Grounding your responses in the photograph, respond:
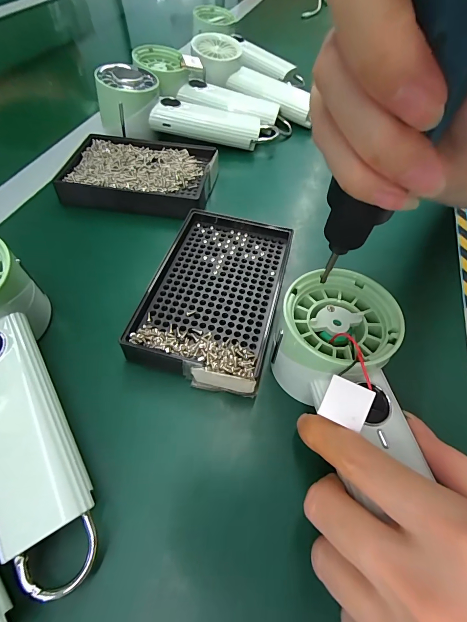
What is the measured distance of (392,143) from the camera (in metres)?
0.102

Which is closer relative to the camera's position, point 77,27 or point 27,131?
point 77,27

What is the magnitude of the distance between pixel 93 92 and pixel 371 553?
1.454 meters

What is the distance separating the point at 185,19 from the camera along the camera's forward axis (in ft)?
4.877

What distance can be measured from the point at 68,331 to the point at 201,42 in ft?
1.307

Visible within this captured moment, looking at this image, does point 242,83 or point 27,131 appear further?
point 27,131

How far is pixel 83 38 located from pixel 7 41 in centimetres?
20.7

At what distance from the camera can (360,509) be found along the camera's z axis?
0.125 m

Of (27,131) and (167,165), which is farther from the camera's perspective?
(27,131)

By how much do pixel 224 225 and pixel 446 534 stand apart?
0.791 ft

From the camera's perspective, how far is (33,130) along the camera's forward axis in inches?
48.17

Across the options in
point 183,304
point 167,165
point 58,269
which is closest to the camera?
point 183,304

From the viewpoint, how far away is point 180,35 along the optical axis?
156.8 cm

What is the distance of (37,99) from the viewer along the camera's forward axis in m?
1.132

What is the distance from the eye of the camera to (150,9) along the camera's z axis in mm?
1330

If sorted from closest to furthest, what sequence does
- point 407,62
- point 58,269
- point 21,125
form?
point 407,62
point 58,269
point 21,125

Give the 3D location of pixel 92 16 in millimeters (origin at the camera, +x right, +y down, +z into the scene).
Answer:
(-406, -847, 918)

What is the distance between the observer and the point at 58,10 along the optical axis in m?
0.848

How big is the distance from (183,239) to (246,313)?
90mm

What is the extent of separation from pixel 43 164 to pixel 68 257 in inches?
6.39

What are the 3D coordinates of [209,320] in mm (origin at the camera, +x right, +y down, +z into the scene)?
(-16, 7, 220)

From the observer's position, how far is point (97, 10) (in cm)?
91.2

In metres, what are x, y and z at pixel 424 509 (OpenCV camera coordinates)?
(0.063, 0.065, 0.105)
